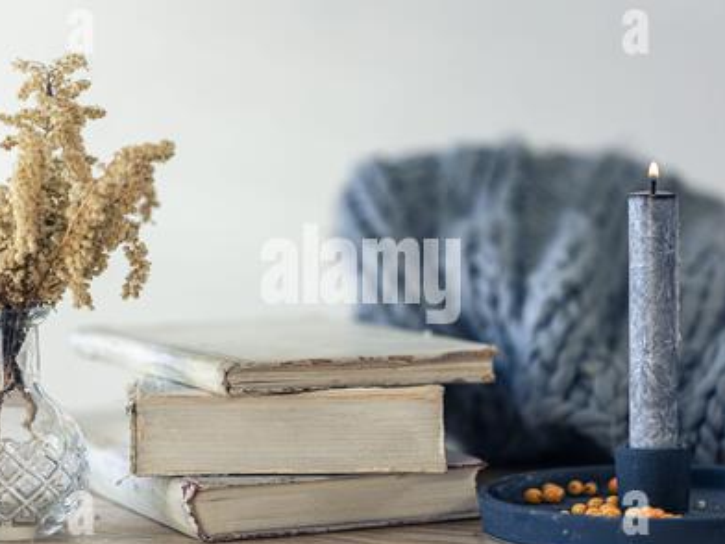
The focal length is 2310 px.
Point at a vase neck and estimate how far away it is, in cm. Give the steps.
Position in the image: (4, 350)
Opposite edges: (0, 396), (4, 311)
Size in the image = √((4 - 0)² + (396 - 311)²) = 85 px
Real size ≈ 4.4 cm
Depth = focal length · real size / size in the image = 2310 · 4.4 / 85 = 119.6 cm
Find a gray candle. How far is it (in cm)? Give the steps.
Position in the image: (651, 319)
Opposite edges: (651, 167), (651, 445)
Size in the image = 445 - 167 = 278 px
Real size ≈ 13.8 cm
Depth = focal length · real size / size in the image = 2310 · 13.8 / 278 = 114.7 cm
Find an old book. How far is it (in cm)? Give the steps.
Position in the image: (287, 354)
Opposite edges: (73, 343), (491, 361)
Size in the image = √((491 - 73)² + (361 - 343)²) = 418 px
Real size ≈ 22.3 cm
Depth = focal length · real size / size in the image = 2310 · 22.3 / 418 = 123.2 cm
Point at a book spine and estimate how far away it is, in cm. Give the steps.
Position in the image: (154, 359)
Opposite edges: (73, 339), (226, 378)
Size in the image = √((226 - 73)² + (378 - 339)²) = 158 px
Real size ≈ 8.7 cm
Depth = focal length · real size / size in the image = 2310 · 8.7 / 158 = 127.2 cm
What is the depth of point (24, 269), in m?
1.171
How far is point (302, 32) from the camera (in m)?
1.742
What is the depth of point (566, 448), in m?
1.411
